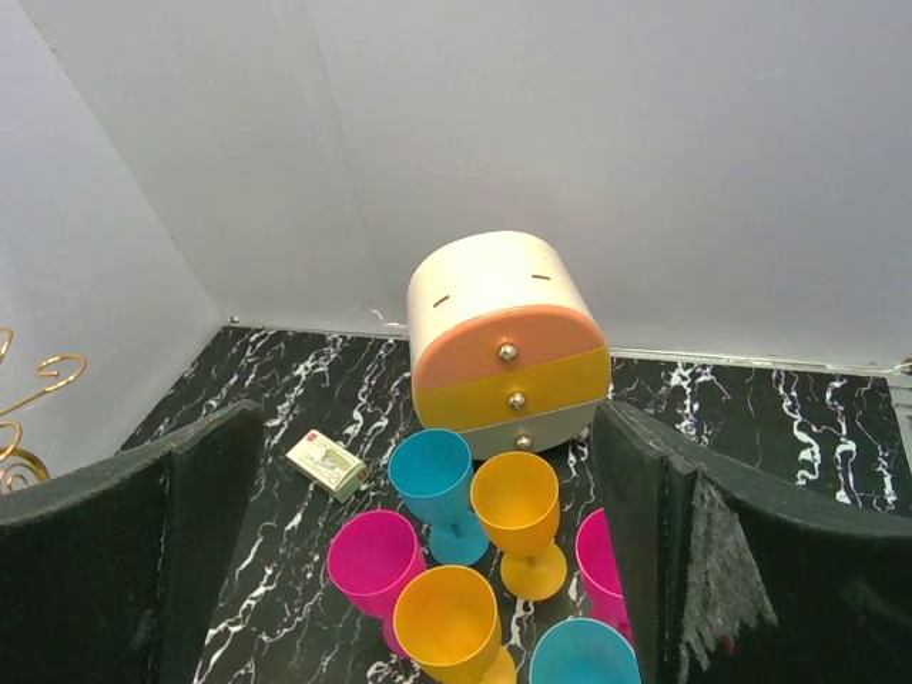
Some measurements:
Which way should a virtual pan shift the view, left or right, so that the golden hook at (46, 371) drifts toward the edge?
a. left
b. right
b.
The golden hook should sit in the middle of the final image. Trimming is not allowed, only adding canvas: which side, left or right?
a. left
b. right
a.
